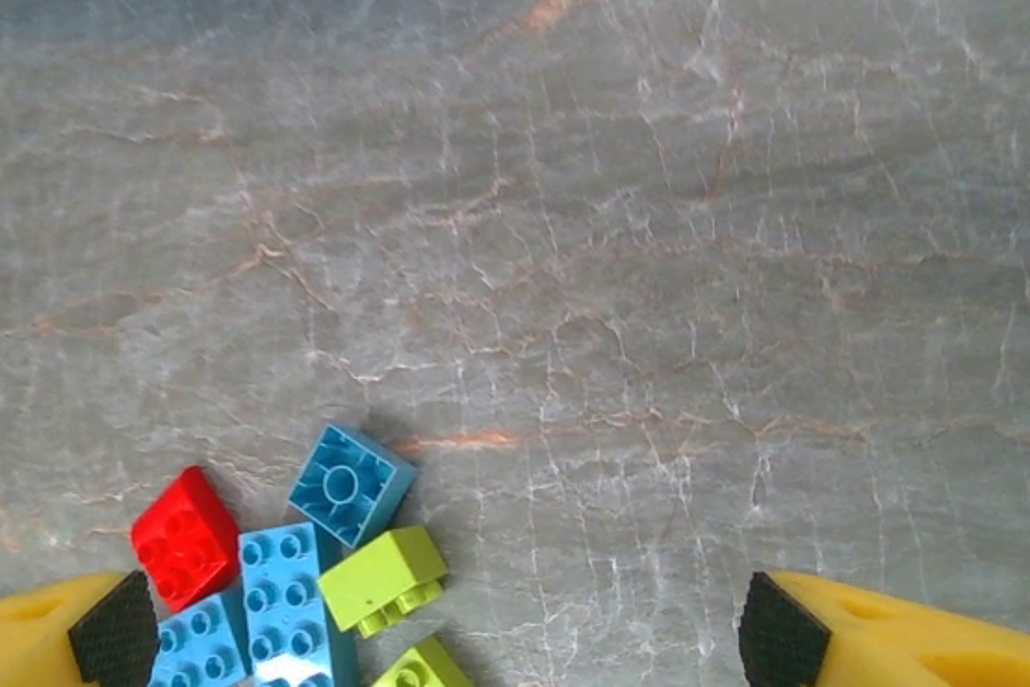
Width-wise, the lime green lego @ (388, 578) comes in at 25 mm.
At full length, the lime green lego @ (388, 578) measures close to 41 mm.
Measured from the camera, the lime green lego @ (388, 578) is 232 mm away.
